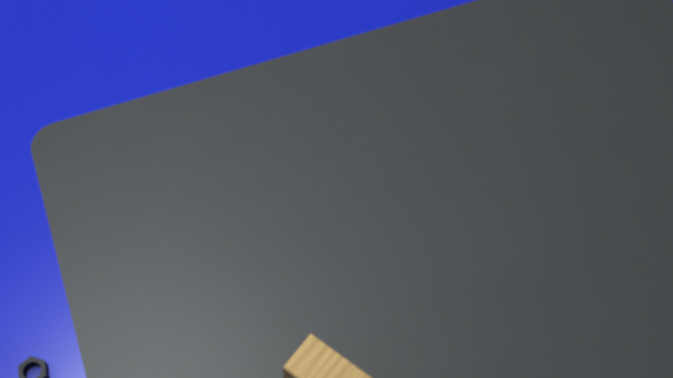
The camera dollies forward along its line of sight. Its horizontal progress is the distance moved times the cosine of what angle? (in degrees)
60°
